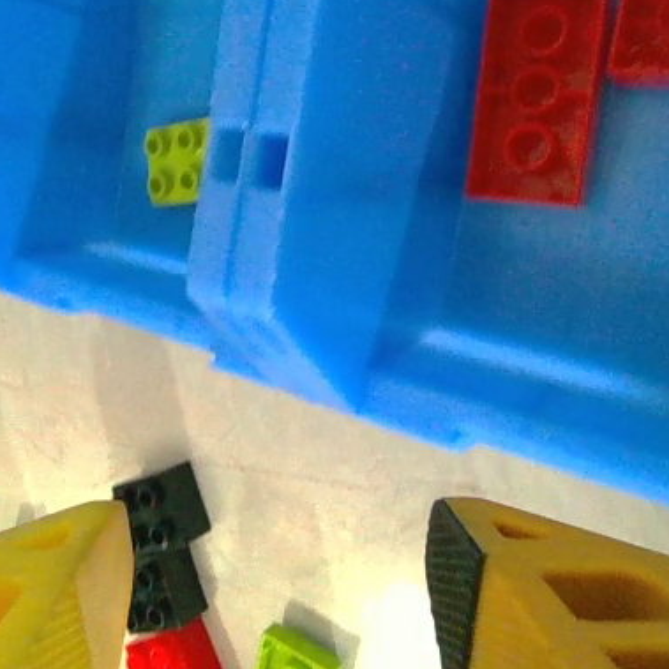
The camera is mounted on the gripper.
If the gripper's shell got scuffed by the red rectangular plastic brick near (546,25), which side, right or left in the camera's view, would the scuff most likely be on?
Right

If someone blew on the blue plastic tray near (639,339) from the side facing away from the middle of the photo, which way would it drift in the image, right or left?
Left

Viewing this image upside down (turned, not mirrored), which side of the red rectangular plastic brick near (546,25) is the green brick near (295,666) on, left or right?
Right

In a swap of the red lego near (173,662) and the green brick near (295,666), is the green brick near (295,666)'s trip across the image toward the left or right?
Left

